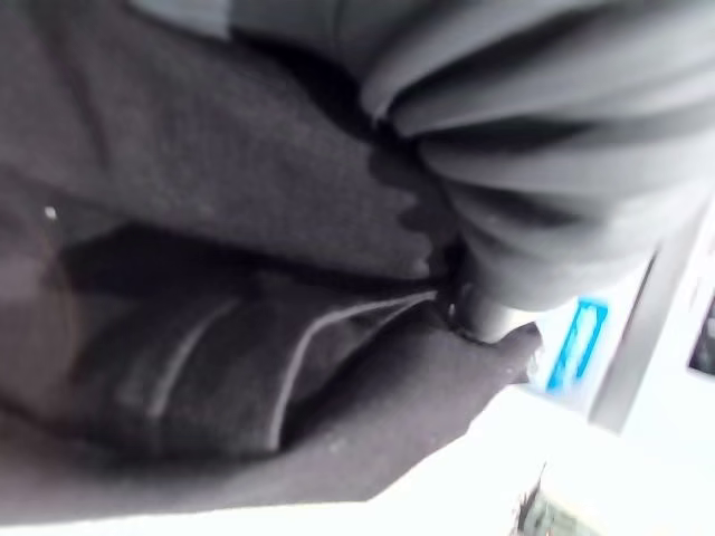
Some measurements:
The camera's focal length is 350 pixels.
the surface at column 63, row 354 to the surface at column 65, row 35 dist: 2.4 in
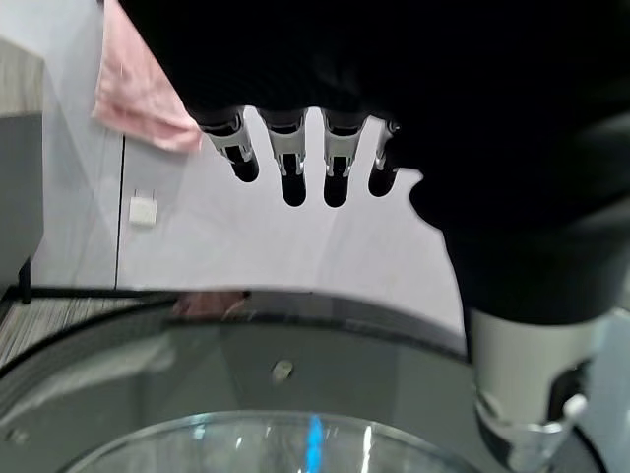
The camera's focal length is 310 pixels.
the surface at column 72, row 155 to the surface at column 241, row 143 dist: 35.3 in
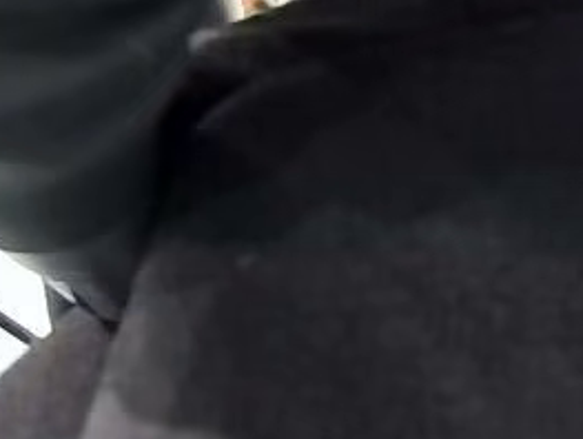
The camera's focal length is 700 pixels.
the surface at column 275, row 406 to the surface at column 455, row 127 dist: 1.5 in
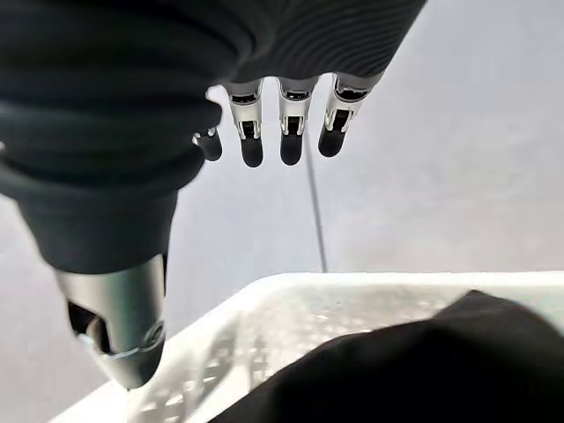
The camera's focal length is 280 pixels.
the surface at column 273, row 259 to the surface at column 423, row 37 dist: 17.7 in
